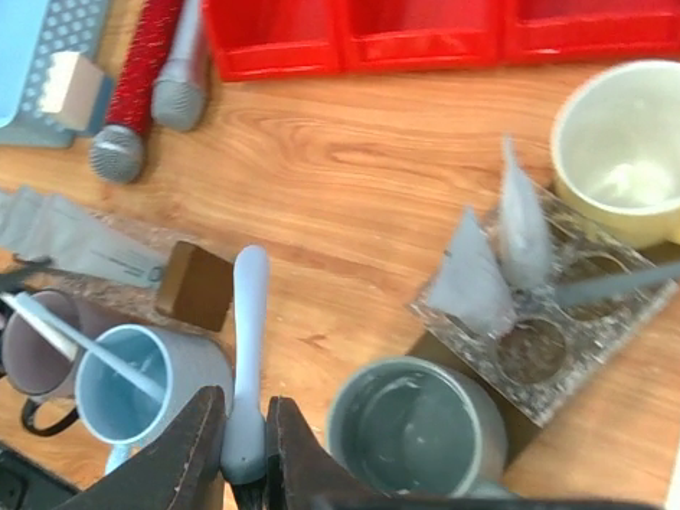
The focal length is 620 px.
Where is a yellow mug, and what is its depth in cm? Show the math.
Position in the image: (644, 143)
Edges: (621, 65), (674, 241)
Size in pixels = √((674 - 621)² + (241 - 65)²) = 184 px
Actual size ≈ 9.7 cm
Depth = focal length × actual size / size in pixels = 620 × 9.7 / 184 = 32.7 cm
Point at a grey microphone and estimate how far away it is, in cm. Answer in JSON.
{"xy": [177, 100], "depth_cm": 55.7}
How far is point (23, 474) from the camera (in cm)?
60.6
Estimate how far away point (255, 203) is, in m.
0.550
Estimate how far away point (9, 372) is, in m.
0.517
